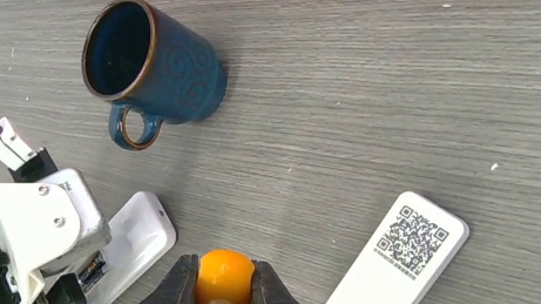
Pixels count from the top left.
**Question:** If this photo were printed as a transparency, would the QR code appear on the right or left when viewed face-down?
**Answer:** Left.

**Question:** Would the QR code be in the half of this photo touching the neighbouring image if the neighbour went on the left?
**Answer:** No.

